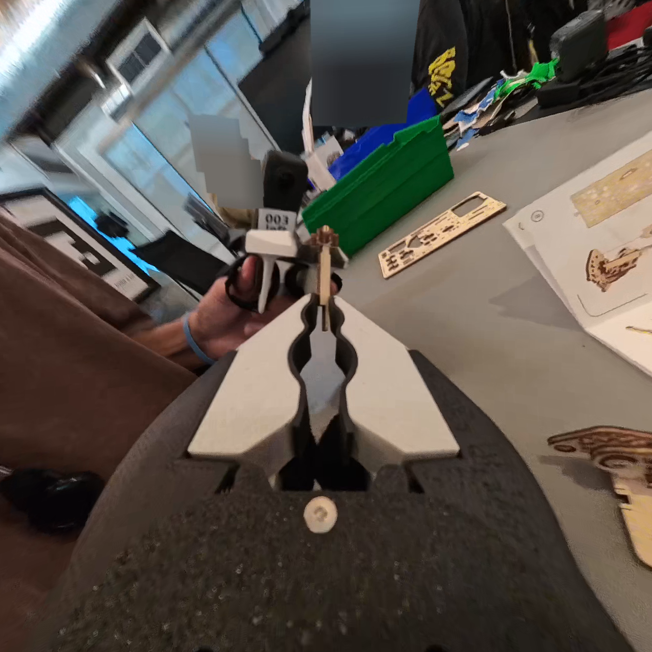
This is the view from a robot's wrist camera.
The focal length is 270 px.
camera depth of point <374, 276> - 0.422 m
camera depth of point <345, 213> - 0.497 m
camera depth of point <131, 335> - 0.332 m
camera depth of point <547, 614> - 0.039 m
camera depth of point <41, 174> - 3.382 m
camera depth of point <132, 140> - 4.270 m
